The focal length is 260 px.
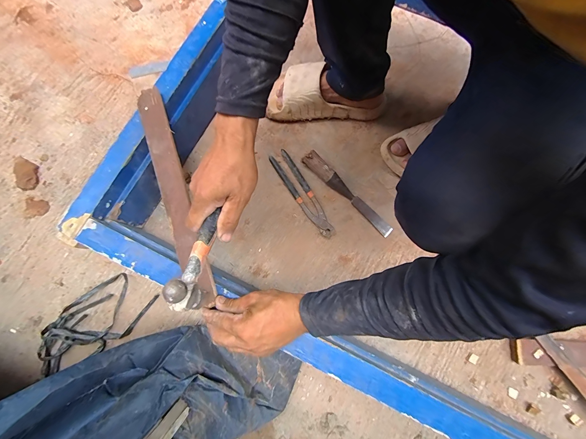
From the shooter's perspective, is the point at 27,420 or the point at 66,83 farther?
the point at 66,83

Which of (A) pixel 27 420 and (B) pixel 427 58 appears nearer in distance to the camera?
(A) pixel 27 420

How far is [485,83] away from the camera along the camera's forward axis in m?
0.299

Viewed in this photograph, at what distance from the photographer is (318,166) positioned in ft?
1.889

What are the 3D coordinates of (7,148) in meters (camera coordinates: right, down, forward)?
(-0.656, -0.162, 0.608)

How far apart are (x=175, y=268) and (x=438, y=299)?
14.40 inches

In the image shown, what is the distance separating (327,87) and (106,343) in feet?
2.265

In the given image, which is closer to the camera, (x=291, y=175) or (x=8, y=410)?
(x=8, y=410)

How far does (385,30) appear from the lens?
45.5 cm

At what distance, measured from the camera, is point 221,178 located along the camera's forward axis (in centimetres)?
32.5

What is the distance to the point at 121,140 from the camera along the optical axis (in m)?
0.463

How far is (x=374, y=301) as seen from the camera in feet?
0.982

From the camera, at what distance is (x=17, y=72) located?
0.650m

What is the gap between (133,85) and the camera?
2.157 feet

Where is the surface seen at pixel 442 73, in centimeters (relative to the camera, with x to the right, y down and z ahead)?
(37.3, -36.4, 65.9)

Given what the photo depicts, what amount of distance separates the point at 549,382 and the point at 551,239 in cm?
56.1

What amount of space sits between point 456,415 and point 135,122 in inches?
27.53

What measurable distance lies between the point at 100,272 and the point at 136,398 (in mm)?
278

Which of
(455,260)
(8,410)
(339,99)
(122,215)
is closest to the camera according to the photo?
(455,260)

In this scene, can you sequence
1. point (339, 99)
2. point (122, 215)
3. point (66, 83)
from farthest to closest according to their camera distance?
1. point (66, 83)
2. point (339, 99)
3. point (122, 215)

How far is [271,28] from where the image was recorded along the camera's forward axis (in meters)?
0.298

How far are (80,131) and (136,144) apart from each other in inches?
11.22

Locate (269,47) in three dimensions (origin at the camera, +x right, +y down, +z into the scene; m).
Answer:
(-0.027, -0.201, 0.308)
